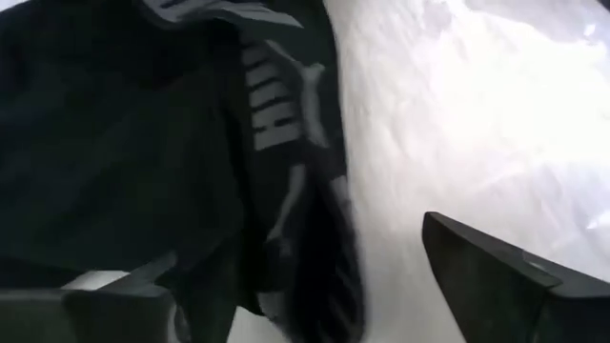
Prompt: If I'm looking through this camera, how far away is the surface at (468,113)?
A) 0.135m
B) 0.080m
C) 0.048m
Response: A

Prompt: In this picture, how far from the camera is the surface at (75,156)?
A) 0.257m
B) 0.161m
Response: B

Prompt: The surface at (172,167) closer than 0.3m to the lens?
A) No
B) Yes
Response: B

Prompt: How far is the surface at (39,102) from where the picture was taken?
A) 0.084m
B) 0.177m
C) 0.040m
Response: B

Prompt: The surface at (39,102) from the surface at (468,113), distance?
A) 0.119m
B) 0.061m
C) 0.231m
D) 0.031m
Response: C

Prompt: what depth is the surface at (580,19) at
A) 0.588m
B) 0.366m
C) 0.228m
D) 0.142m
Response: D

